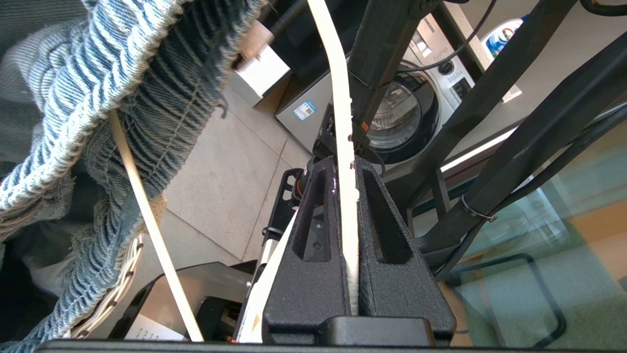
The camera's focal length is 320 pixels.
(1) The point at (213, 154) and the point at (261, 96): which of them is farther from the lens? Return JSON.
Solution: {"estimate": "point at (261, 96)"}
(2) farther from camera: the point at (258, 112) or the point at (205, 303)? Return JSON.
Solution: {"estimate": "point at (258, 112)"}
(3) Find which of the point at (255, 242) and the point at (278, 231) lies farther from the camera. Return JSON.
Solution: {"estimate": "point at (255, 242)"}
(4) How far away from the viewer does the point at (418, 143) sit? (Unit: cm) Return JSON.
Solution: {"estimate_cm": 140}
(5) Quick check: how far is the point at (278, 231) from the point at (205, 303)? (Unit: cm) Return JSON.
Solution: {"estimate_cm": 21}
